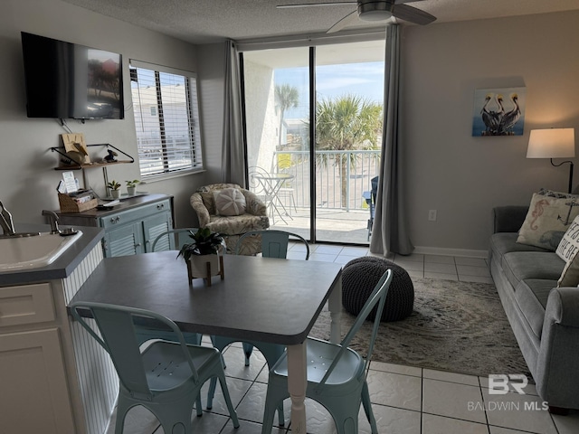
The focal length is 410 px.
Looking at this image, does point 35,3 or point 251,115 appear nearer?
point 35,3

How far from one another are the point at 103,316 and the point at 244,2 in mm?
2881

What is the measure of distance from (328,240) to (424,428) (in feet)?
10.9

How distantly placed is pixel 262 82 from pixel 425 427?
452cm

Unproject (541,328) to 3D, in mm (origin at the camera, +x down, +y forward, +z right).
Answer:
(569, 2105, 1284)

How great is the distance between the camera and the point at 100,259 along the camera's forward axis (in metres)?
2.13

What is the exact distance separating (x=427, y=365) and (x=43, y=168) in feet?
9.98

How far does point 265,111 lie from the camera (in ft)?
17.9

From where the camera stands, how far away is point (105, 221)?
3086 millimetres

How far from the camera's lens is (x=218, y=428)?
6.57 feet

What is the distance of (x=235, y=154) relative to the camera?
16.7 feet

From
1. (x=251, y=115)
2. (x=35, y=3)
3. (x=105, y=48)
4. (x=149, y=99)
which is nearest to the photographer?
(x=35, y=3)

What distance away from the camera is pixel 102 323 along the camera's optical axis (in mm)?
1436

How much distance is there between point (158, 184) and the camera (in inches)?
177

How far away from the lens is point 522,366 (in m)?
2.43

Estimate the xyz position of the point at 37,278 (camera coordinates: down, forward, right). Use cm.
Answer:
(23, 156, -95)

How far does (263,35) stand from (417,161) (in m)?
2.24

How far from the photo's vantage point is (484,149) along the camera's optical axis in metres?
4.30

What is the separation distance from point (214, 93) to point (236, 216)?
1666 millimetres

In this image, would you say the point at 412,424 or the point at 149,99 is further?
the point at 149,99

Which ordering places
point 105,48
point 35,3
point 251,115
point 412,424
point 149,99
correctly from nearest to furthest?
point 412,424
point 35,3
point 105,48
point 149,99
point 251,115

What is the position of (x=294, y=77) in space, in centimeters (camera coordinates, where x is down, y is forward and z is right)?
(-170, 502, 6)
